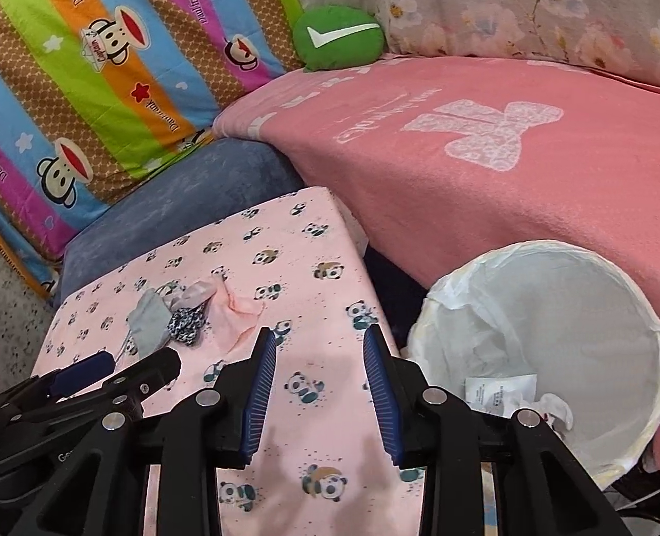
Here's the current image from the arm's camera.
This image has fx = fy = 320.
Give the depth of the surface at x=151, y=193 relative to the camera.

It's about 0.853 metres away.

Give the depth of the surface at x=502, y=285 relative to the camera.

It's about 0.304 metres away.

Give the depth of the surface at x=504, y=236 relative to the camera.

It's about 0.338 metres away.

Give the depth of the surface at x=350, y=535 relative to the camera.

It's about 0.165 metres away.

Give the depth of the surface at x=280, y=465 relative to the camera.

It's about 0.218 metres away.

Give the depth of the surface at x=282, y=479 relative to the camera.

It's about 0.209 metres away.

